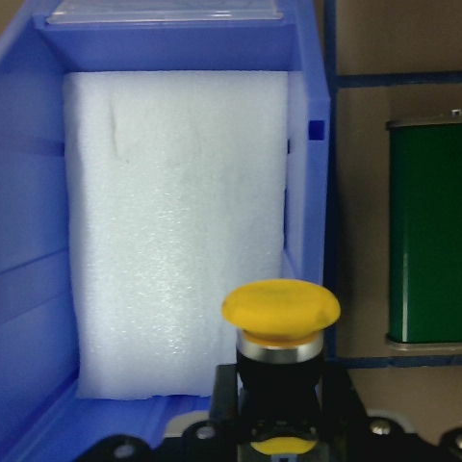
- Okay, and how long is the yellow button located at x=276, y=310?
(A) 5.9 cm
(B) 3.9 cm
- (B)
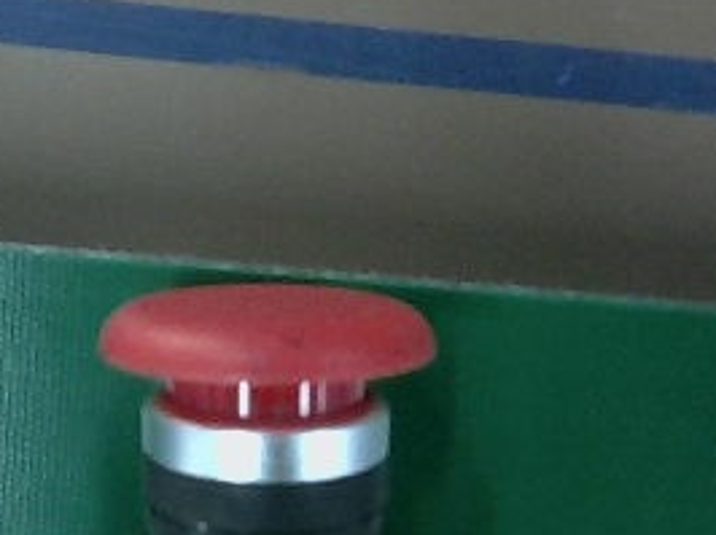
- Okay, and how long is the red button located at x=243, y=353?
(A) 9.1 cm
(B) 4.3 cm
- (B)
